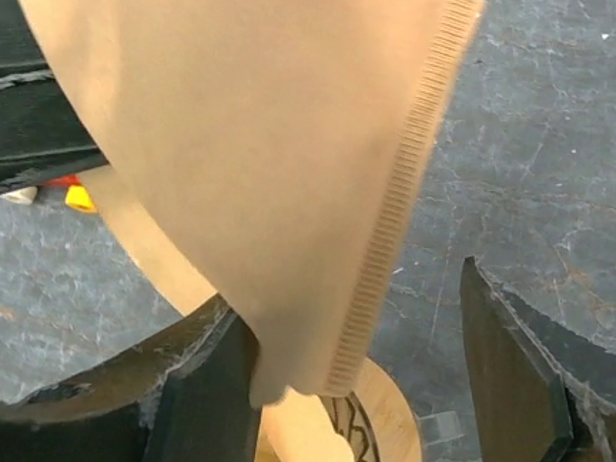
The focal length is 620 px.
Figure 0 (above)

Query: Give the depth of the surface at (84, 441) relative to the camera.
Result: 0.055 m
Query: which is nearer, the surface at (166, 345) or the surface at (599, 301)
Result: the surface at (166, 345)
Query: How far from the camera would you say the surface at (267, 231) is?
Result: 0.126 m
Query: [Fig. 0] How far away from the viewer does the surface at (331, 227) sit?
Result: 0.137 m
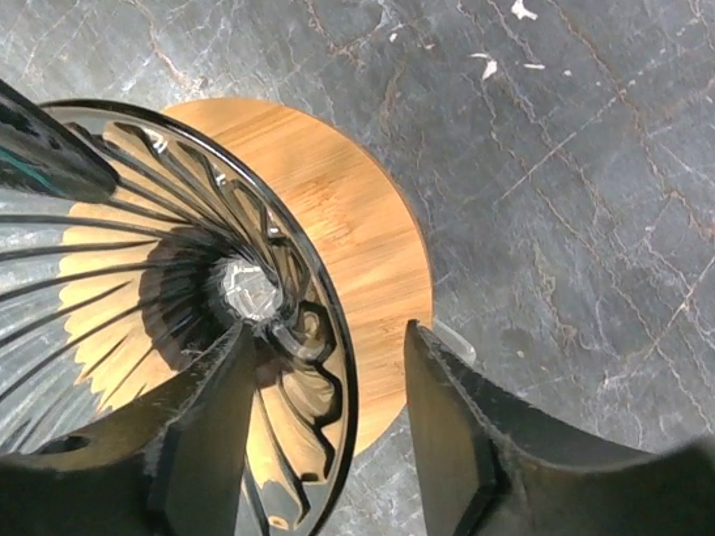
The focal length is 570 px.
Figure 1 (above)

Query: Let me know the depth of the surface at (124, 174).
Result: 0.127 m
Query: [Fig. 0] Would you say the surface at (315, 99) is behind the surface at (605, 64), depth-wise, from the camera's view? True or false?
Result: false
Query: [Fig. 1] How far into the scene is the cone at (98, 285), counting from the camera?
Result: 0.154 m
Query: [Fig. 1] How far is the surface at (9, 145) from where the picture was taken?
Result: 0.090 m
